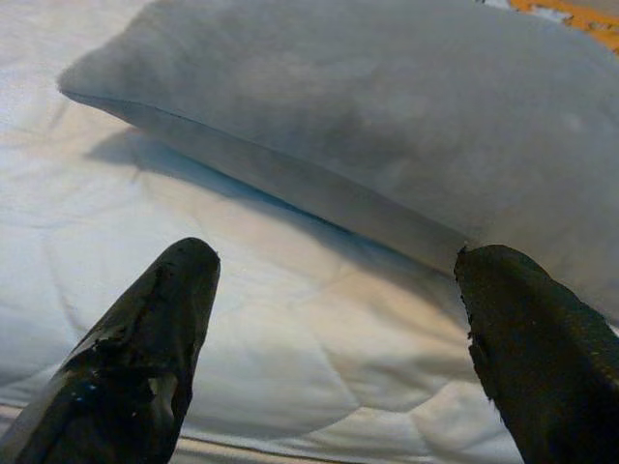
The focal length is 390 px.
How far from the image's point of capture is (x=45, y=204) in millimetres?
289

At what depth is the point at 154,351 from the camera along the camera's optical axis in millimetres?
64

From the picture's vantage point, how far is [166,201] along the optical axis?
307 millimetres

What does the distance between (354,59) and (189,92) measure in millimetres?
105

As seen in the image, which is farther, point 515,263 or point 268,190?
point 268,190

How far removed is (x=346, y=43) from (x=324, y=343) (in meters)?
0.19

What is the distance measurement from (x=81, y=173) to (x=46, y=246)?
74 millimetres

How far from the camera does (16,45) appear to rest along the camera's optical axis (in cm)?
44.9

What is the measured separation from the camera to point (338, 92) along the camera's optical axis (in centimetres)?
22.4

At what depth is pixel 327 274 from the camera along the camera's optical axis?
0.28 meters

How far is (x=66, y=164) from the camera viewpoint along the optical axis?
0.32 metres

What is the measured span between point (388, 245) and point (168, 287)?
220 mm

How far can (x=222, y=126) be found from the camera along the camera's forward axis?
0.827 ft

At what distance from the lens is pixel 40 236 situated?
27.2cm

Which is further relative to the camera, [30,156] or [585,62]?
[30,156]

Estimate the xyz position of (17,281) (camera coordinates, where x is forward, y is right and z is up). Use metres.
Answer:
(0.255, -0.187, -0.033)

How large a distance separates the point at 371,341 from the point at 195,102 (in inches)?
7.50

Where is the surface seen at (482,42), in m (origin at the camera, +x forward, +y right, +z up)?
(0.245, 0.109, 0.118)

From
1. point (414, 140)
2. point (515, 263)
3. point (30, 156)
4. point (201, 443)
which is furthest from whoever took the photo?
point (30, 156)

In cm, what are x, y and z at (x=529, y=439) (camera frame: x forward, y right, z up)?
(7.2, 4.0, -3.8)

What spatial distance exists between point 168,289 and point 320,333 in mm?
194

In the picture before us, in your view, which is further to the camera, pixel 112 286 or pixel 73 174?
pixel 73 174

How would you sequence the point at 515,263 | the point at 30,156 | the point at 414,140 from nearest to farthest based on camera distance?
1. the point at 515,263
2. the point at 414,140
3. the point at 30,156
